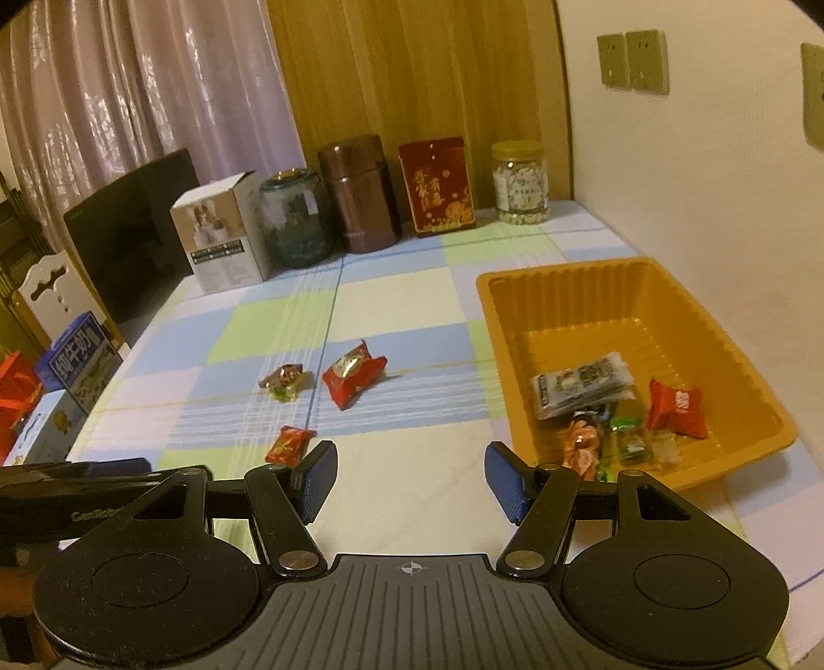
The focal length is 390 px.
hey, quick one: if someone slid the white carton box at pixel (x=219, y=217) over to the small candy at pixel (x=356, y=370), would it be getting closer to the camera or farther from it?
closer

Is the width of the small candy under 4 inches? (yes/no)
yes

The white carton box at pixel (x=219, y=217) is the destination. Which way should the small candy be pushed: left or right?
left

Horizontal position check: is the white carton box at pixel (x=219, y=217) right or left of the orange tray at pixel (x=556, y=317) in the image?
left

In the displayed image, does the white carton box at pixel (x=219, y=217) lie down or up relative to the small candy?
up

